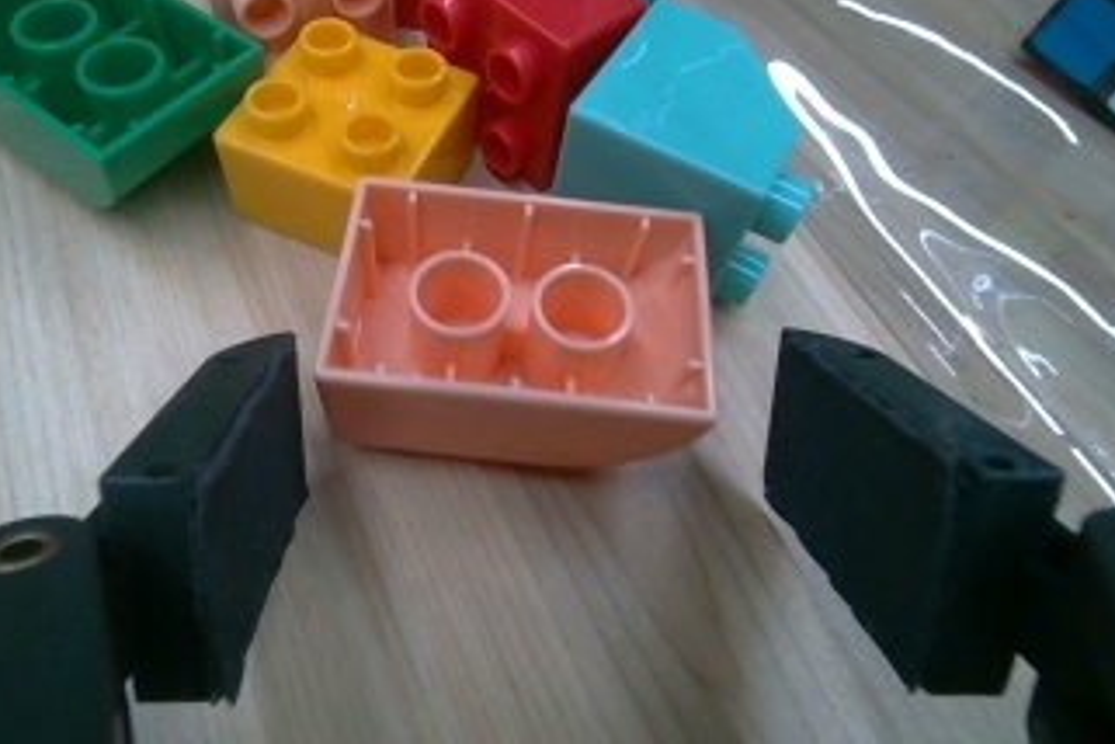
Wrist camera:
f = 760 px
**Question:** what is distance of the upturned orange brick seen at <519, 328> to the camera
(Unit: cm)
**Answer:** Roughly 9.7 cm.

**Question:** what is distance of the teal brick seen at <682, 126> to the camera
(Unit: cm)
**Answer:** Roughly 10.3 cm.

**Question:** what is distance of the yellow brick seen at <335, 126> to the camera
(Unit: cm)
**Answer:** Roughly 11.6 cm.

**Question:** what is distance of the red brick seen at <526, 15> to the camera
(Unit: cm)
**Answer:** Roughly 11.3 cm.

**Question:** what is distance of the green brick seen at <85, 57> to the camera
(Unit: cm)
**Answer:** Roughly 11.6 cm.

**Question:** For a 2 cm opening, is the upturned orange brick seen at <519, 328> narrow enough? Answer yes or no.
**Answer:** no

